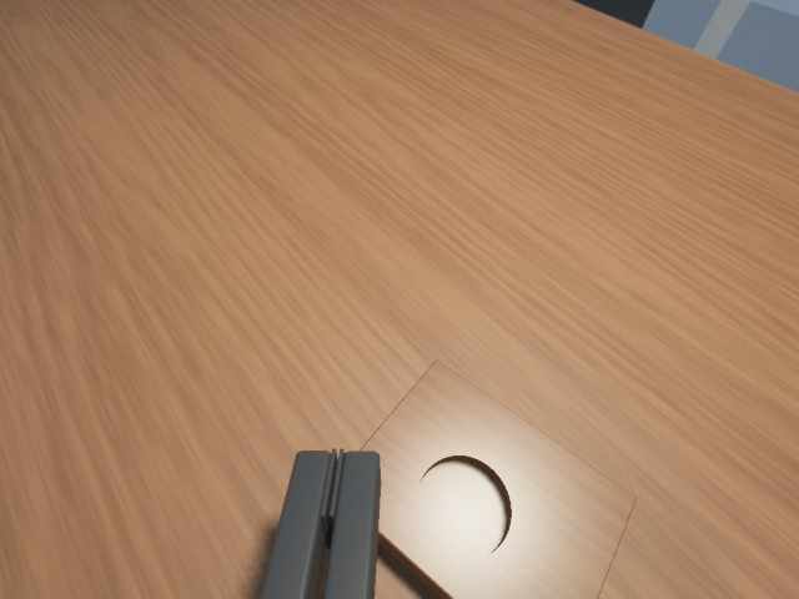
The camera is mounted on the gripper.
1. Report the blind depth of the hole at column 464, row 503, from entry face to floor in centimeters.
0.6 cm
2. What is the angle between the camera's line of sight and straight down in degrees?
38°
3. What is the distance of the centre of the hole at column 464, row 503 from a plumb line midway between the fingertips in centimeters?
4.0 cm
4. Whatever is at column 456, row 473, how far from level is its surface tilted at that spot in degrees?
0°
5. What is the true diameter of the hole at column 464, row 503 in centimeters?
3.2 cm
